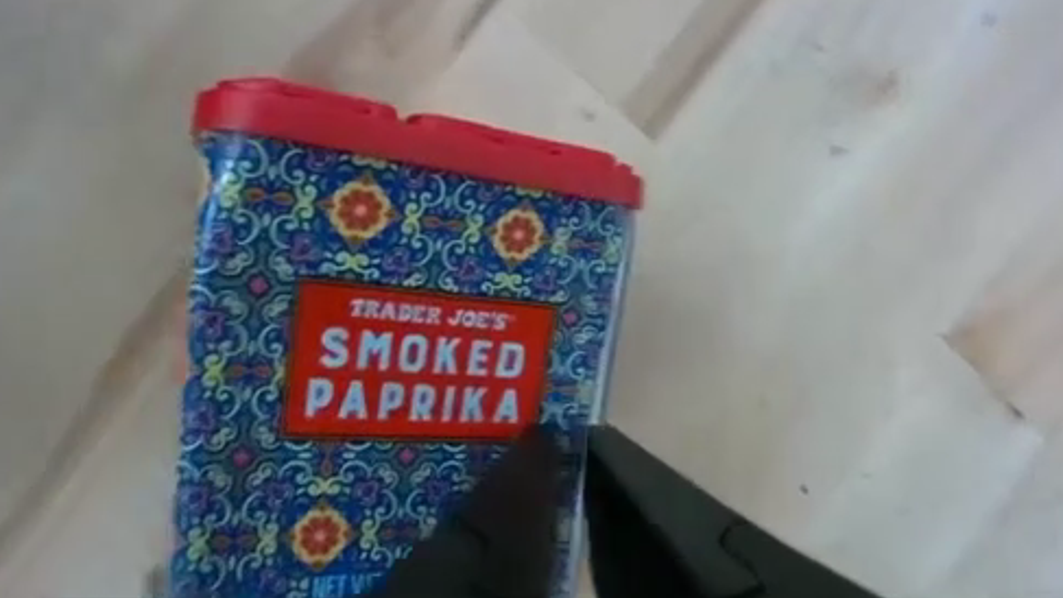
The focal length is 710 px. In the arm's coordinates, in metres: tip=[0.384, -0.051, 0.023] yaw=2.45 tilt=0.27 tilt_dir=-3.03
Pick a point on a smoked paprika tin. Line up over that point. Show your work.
Smoked paprika tin: pixel (415, 238)
Where the gripper would land: (521, 393)
Gap right in the picture ~ -0.024 m
Gap up in the picture ~ 0.033 m
Picture right, in the arm's axes = (cos(yaw), sin(yaw)) = (cos(2.45), sin(2.45)) = (-0.770, 0.638)
Picture up, in the arm's axes = (-sin(yaw), cos(yaw)) = (-0.638, -0.770)
Move = gap right * picture right + gap up * picture up = -0.024 * (-0.770, 0.638) + 0.033 * (-0.638, -0.770) = (-0.003, -0.041) m
New position = tip + move = (0.384, -0.051) + (-0.003, -0.041) = (0.381, -0.092) m
Distance to move = sqrt((-0.003)**2 + (-0.041)**2) = 0.041 m
Already lined up (within 0.02 m)? 0.041 >= 0.02, so no
